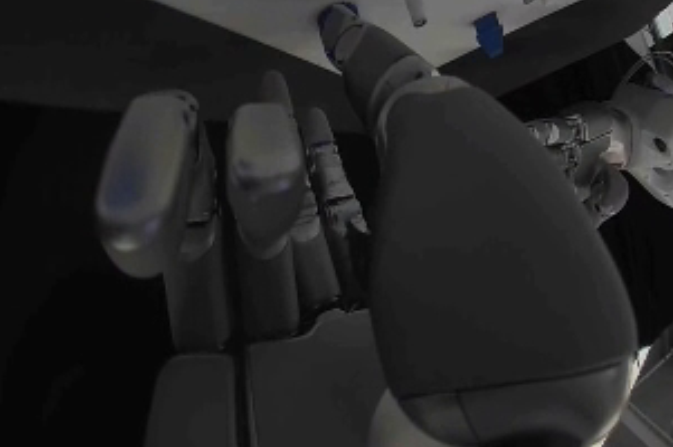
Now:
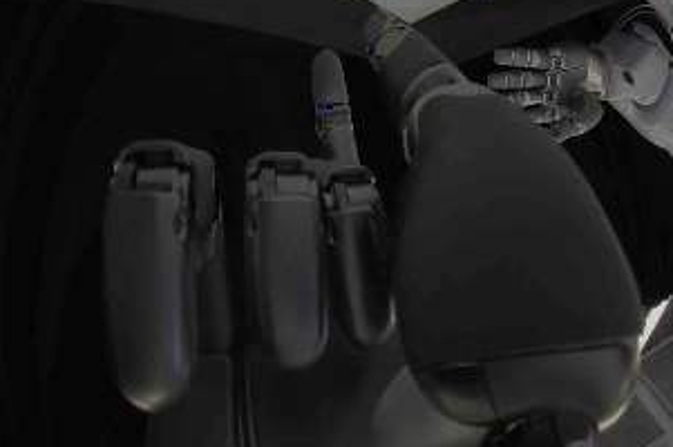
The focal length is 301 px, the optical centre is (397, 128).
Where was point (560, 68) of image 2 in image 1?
[580, 139]
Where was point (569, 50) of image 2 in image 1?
[589, 115]
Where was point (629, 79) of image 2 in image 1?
[661, 147]
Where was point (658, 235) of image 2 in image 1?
[648, 276]
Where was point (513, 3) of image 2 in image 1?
[512, 57]
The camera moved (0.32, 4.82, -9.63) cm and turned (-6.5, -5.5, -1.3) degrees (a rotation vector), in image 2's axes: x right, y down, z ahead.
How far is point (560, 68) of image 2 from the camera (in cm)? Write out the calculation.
Same point in image 1: (580, 139)
Lens distortion: too large to triangulate
Depth by eye: about 34.9 cm
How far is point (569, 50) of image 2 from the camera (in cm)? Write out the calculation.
Same point in image 1: (589, 115)
Lens distortion: too large to triangulate
Depth by eye: about 35.0 cm
